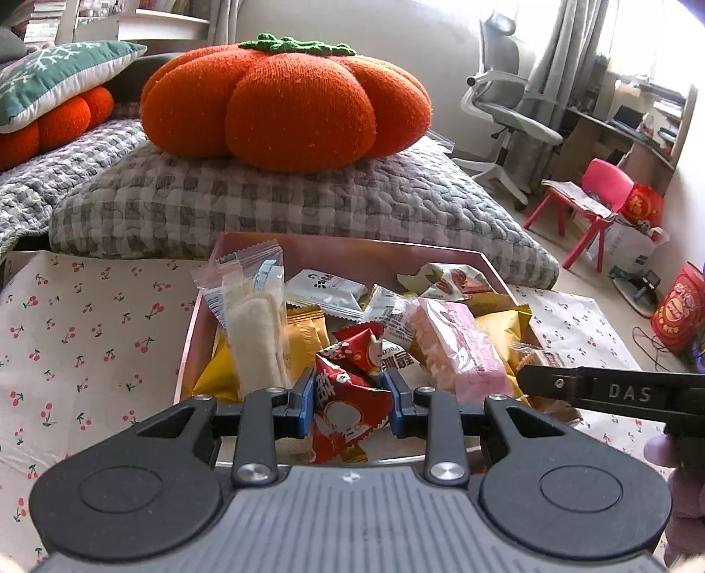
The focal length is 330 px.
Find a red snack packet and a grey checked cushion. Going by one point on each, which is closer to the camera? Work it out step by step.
Red snack packet: pixel (361, 351), depth: about 14.8 cm
Grey checked cushion: pixel (155, 203), depth: about 26.6 cm
Comparison: 14.8 < 26.6
Answer: red snack packet
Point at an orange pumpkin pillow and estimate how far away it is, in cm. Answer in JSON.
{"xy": [290, 106], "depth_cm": 24.0}
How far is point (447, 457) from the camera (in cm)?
6.5
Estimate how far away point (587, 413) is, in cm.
23.5
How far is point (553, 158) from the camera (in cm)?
172.0
